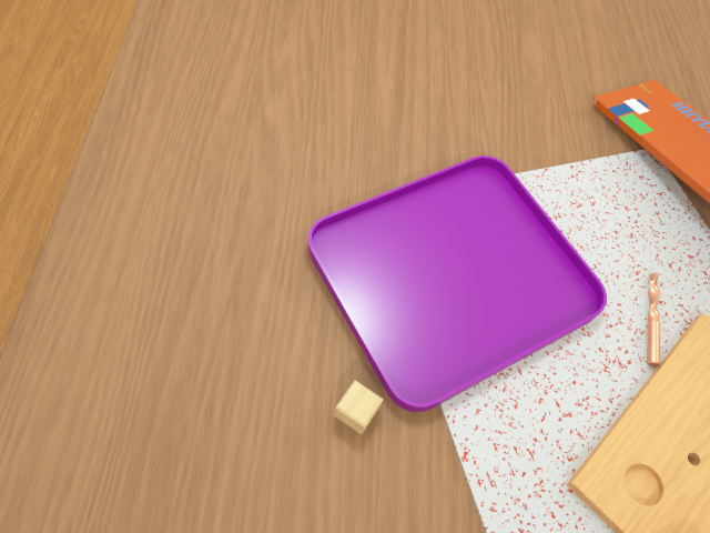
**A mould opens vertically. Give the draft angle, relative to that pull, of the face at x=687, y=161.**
About 79 deg.

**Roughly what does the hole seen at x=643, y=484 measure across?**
About 2.2 centimeters.

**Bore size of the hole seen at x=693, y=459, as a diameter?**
About 0.7 centimeters.

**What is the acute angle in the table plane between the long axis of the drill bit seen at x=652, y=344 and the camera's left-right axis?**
About 74 deg.

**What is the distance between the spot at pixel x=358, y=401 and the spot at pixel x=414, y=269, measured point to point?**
About 10.1 centimeters.

